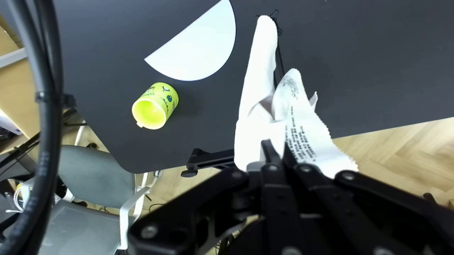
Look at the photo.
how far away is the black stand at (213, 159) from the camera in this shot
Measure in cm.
55.1
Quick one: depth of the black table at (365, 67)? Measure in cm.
57.0
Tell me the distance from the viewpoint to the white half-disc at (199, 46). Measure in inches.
24.0
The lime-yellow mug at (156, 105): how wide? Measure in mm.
86
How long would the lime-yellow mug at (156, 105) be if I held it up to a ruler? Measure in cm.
13.0
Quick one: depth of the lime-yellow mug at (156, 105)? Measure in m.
0.617
